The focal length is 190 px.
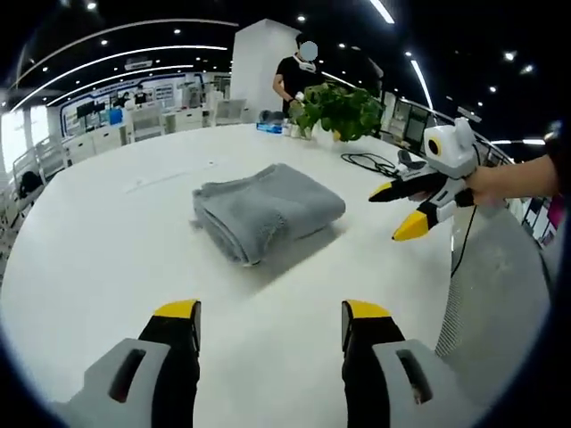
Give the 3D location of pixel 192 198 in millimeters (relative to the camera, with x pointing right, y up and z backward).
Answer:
(-163, 35, -327)

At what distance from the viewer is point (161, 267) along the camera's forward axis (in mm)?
194

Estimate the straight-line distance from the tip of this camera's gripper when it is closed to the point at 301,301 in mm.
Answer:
80

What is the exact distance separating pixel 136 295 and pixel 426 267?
16.60 inches

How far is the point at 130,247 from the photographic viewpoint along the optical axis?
20.7 centimetres

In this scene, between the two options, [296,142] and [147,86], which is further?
[147,86]

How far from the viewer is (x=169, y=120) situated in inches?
82.19

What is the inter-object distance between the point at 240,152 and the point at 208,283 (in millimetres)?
472

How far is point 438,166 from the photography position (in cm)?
20.0

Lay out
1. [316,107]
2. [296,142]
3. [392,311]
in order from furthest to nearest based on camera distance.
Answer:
1. [296,142]
2. [316,107]
3. [392,311]

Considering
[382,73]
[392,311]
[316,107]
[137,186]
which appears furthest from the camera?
[382,73]

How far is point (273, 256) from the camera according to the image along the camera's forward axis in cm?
23.9

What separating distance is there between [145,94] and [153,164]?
6.14m

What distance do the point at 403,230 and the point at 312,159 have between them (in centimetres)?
45.8

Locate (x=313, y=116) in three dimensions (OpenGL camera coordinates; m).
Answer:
(0.137, 0.403, -0.674)

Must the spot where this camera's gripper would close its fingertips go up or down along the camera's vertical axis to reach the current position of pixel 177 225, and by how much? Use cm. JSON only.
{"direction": "up", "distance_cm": 3.8}

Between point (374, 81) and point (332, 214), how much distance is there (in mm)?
2069

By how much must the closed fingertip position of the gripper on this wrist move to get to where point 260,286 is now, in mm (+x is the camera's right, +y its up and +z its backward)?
(-19, -27, -75)

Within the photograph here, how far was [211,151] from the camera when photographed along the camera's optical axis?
57.0 cm

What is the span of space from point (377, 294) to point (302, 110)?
786 mm

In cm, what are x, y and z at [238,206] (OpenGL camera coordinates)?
(-5.1, 1.3, -23.3)

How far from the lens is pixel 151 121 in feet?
6.31

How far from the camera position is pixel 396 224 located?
33.8cm

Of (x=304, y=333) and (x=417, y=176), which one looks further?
(x=417, y=176)

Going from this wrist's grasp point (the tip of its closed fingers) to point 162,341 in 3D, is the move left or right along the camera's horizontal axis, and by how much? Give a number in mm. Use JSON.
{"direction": "left", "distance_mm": 48}

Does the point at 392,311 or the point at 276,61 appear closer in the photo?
the point at 392,311

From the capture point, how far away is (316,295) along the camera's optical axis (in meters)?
0.20
